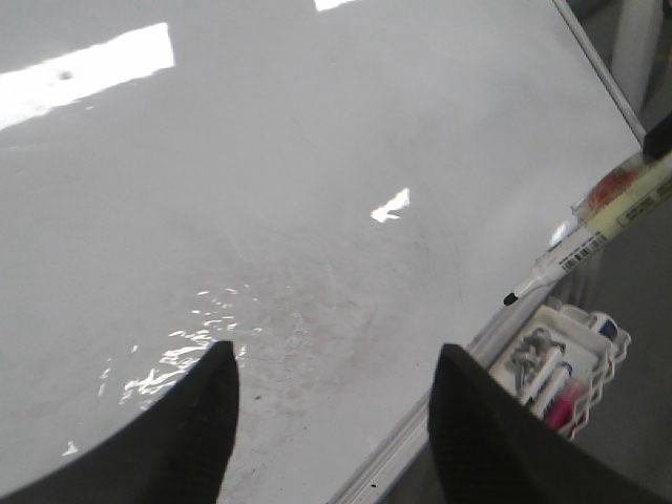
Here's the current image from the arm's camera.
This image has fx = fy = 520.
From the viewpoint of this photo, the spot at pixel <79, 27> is 26.2 centimetres away.
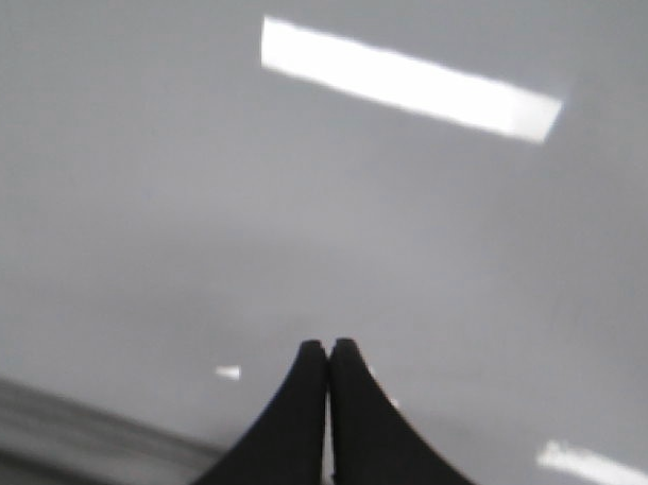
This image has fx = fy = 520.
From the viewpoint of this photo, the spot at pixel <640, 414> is 19.0 centimetres away.
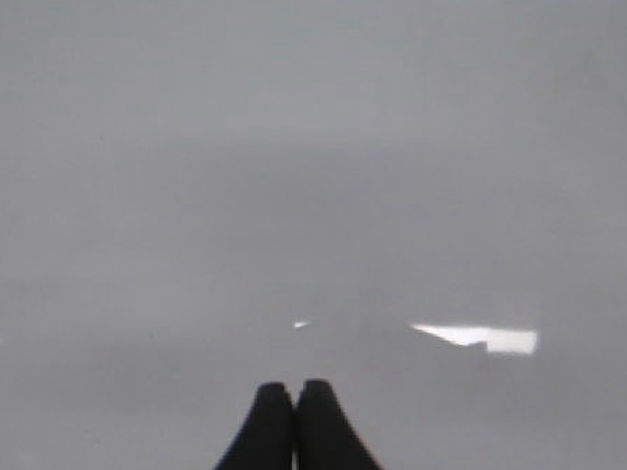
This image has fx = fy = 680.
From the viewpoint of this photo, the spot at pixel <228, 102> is 25.9 centimetres away.
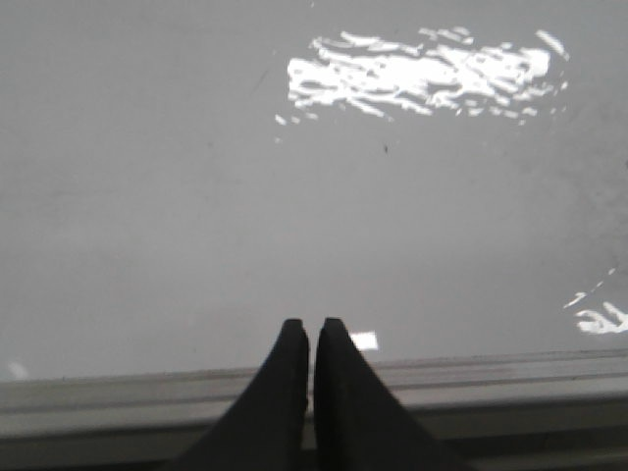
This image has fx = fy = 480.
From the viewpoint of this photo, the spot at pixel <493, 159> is 21.4 centimetres away.
